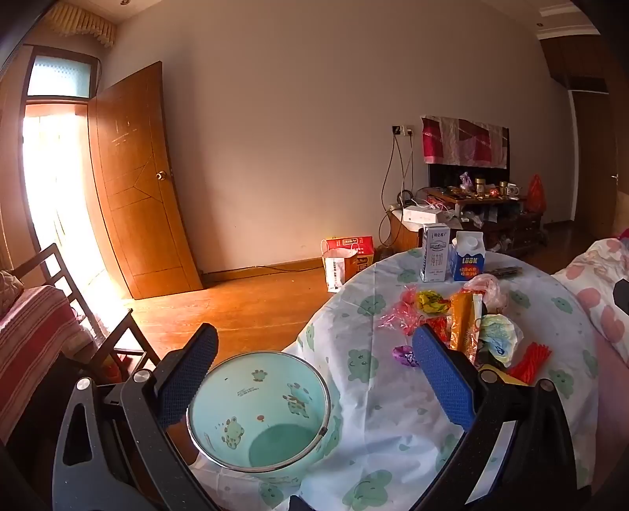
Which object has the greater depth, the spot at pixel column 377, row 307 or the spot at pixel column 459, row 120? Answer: The spot at pixel column 459, row 120.
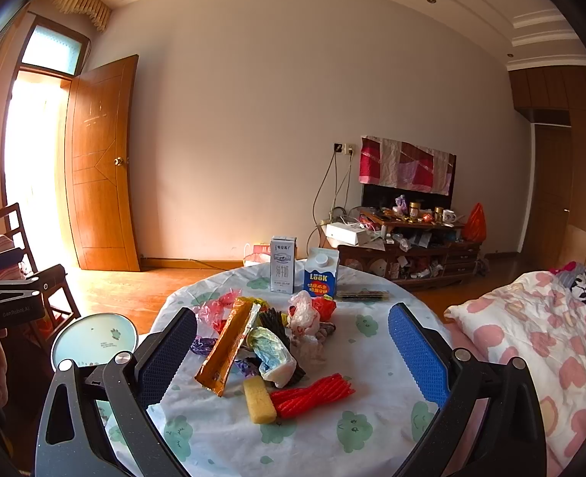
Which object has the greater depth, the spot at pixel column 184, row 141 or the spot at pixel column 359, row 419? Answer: The spot at pixel column 184, row 141.
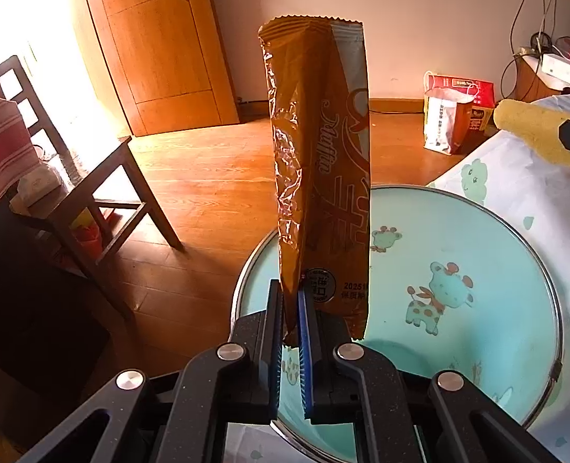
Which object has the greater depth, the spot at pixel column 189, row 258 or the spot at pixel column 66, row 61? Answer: The spot at pixel column 66, row 61.
